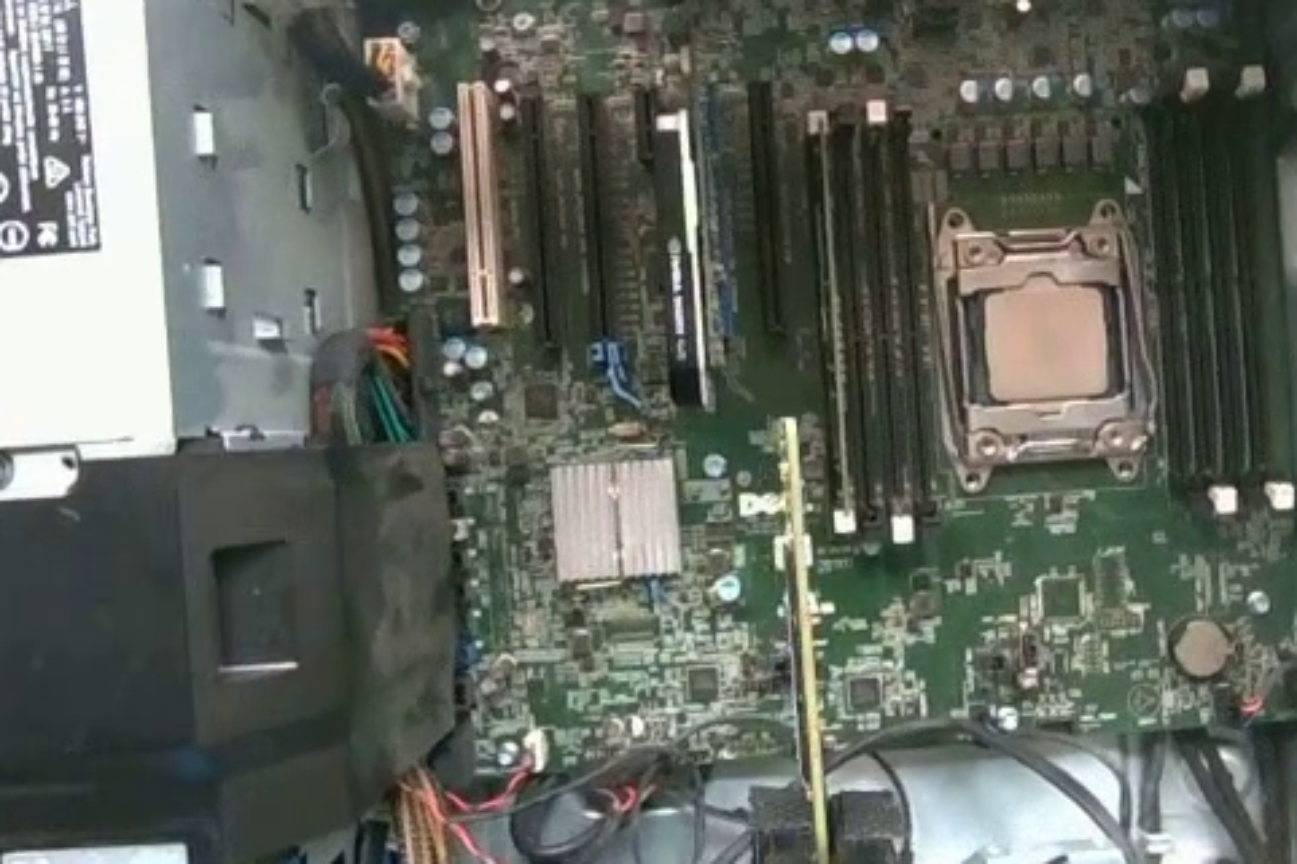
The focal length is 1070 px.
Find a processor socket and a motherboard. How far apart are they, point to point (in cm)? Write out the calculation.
Processor socket: pixel (1042, 345), depth ≈ 38.1 cm
Motherboard: pixel (916, 197), depth ≈ 38.8 cm
Gap in the image plane ≈ 7.0 cm
Depth gap = 38.8 − 38.1 = 0.7 cm
Total distance = √(gap in the image plane² + depth gap²) = √(7.0² + 0.7²) = 7.0 cm
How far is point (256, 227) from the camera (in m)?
0.292
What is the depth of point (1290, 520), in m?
0.389
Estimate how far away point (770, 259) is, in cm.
38.0
